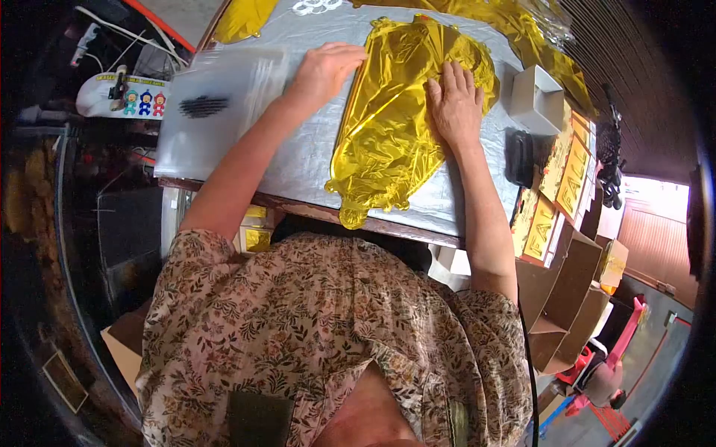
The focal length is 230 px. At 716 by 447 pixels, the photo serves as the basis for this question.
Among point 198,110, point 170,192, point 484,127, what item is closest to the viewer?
point 198,110

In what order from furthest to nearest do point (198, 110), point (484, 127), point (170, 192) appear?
point (170, 192), point (484, 127), point (198, 110)

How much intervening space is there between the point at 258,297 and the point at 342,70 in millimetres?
322

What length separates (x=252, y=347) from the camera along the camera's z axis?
0.17 meters

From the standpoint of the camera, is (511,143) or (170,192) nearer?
(511,143)

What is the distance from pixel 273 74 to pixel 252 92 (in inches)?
1.82

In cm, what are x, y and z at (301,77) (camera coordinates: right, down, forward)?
(-6.9, -19.6, 26.0)

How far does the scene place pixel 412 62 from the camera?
1.063ft

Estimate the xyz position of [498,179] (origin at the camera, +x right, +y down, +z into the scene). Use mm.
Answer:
(273, -81, 365)

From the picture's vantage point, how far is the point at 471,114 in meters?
0.31

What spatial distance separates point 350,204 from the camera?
0.35 metres

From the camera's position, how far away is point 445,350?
0.736ft

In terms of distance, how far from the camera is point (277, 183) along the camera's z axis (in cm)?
34.6

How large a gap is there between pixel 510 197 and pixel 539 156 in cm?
11.6

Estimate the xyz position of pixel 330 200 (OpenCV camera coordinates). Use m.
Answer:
(-0.035, -0.035, 0.353)

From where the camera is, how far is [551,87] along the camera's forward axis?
272mm

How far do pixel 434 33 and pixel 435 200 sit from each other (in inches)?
13.25

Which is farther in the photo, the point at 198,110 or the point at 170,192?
the point at 170,192

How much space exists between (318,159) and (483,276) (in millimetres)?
318

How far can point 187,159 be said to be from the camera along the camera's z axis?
321 millimetres

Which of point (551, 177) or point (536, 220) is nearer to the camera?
point (551, 177)

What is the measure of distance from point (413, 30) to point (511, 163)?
31.8cm

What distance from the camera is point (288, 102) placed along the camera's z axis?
271 millimetres
